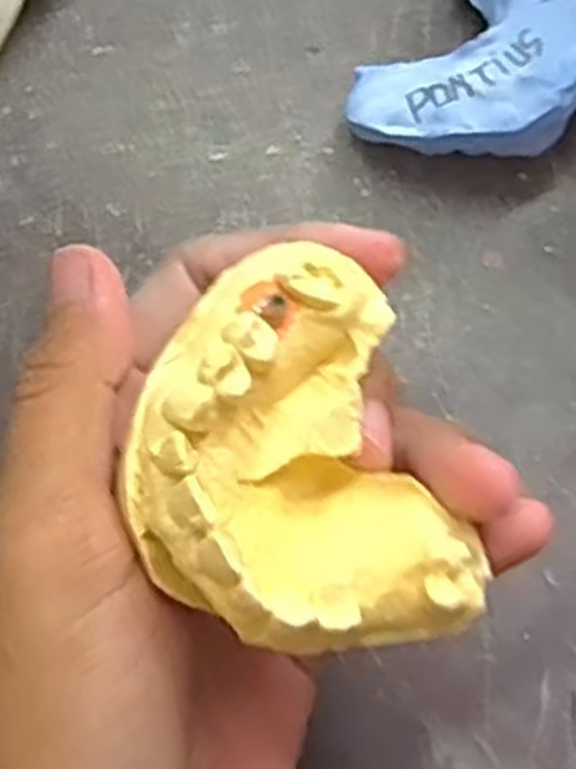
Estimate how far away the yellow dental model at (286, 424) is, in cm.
18.2
